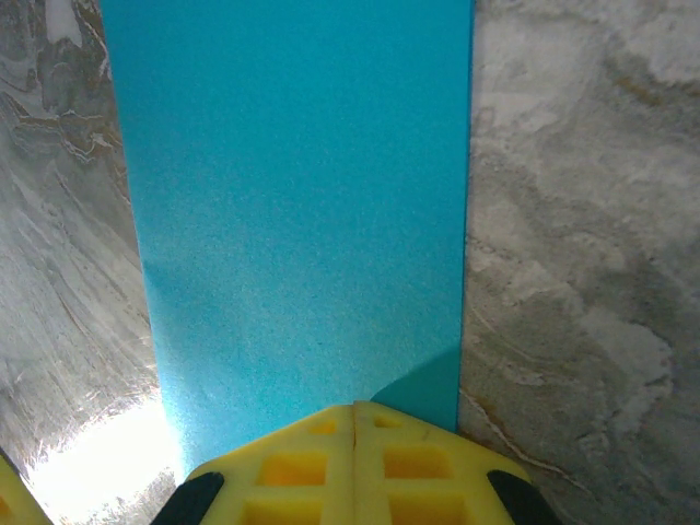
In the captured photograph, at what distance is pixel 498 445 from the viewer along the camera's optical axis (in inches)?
2.99

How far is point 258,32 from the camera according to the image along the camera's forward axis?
0.084 metres

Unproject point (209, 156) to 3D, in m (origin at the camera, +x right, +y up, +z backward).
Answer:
(-0.034, 0.025, -0.101)

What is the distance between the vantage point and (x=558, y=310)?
0.064 m

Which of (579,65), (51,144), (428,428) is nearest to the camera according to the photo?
(579,65)

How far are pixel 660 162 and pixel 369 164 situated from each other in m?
0.043

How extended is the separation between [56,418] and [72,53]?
0.625ft

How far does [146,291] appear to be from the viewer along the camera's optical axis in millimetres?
135

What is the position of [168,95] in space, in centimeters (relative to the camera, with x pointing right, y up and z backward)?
(-4.5, 4.1, -10.5)

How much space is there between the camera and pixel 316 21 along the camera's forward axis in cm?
7.6

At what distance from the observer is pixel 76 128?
137 millimetres

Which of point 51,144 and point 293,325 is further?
point 51,144

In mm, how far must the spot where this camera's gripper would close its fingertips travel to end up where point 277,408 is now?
26

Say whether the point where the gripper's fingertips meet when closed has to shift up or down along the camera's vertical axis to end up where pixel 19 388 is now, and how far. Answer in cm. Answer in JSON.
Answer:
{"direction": "down", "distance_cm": 4.0}

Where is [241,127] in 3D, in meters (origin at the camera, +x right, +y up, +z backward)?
(-0.024, 0.030, -0.093)

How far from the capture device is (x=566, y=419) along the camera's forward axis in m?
0.068

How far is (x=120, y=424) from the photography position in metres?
0.176

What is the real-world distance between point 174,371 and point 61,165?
0.084 m

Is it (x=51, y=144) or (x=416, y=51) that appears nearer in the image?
(x=416, y=51)

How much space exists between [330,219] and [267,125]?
2.4cm

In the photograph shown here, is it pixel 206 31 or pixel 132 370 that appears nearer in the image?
pixel 206 31

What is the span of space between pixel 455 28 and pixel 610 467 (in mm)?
71

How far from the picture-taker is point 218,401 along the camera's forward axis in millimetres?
126

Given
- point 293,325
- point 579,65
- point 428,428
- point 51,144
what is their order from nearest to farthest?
point 579,65 → point 428,428 → point 293,325 → point 51,144

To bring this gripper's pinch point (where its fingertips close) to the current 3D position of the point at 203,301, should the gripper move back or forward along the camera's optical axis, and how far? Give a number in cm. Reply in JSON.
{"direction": "forward", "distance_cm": 2.4}

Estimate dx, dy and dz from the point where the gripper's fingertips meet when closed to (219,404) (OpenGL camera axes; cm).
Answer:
(-4.0, -0.6, -3.3)
